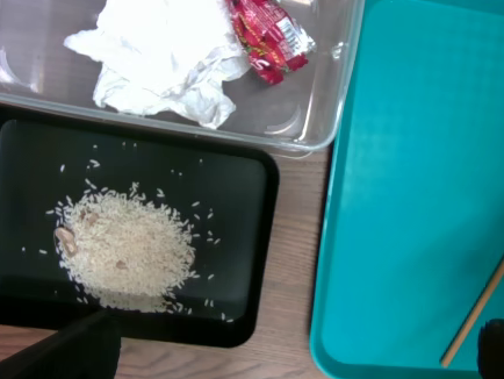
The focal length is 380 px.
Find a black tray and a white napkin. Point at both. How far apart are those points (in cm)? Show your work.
Black tray: pixel (6, 285), depth ≈ 36.0 cm
White napkin: pixel (164, 42), depth ≈ 33.0 cm
Difference across the image ≈ 27.5 cm
Depth difference = 36.0 − 33.0 = 3.0 cm
Distance = √(difference across the image² + depth difference²) = √(27.5² + 3.0²) = 27.7 cm
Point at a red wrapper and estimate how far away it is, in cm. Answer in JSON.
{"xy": [278, 42], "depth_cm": 34.1}
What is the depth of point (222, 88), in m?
0.36
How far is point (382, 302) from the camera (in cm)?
40.5
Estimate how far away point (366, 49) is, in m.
0.38
